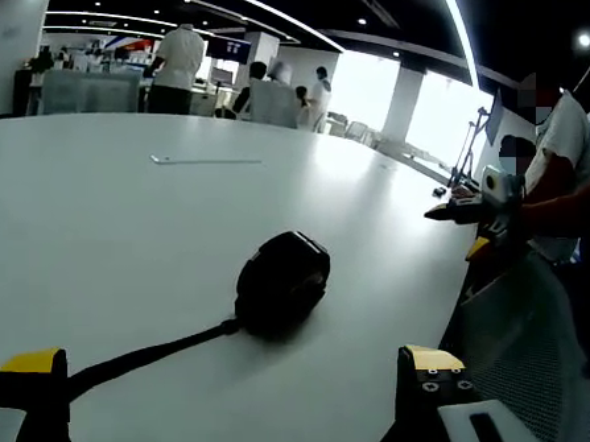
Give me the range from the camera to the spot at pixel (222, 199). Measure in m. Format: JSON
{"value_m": 0.440}
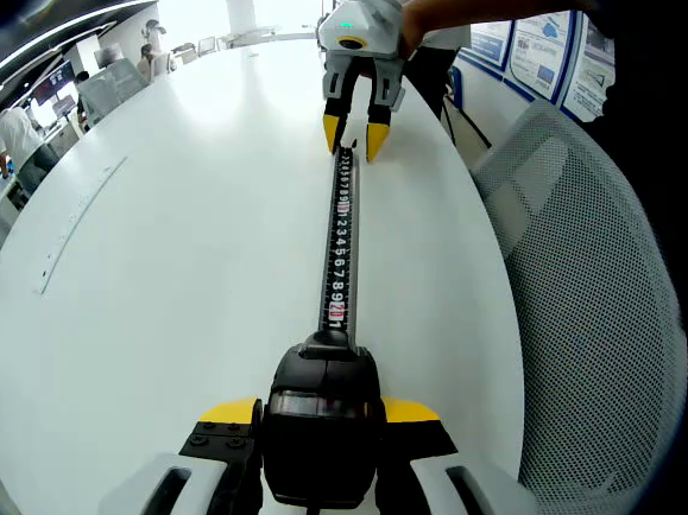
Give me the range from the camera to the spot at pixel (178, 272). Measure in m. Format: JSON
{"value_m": 0.199}
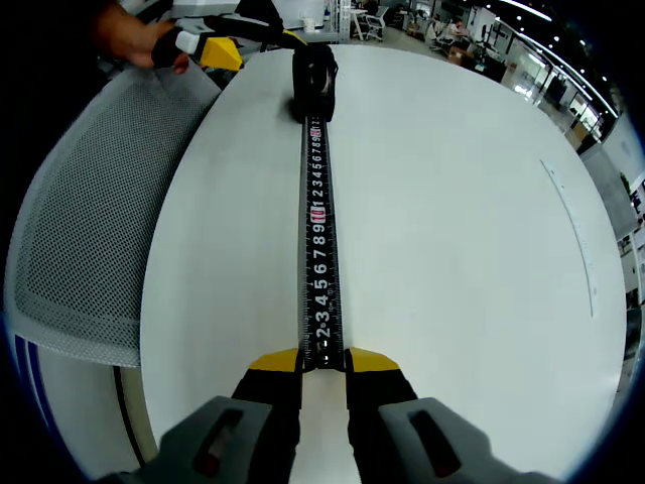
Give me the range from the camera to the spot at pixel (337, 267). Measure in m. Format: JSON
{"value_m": 0.131}
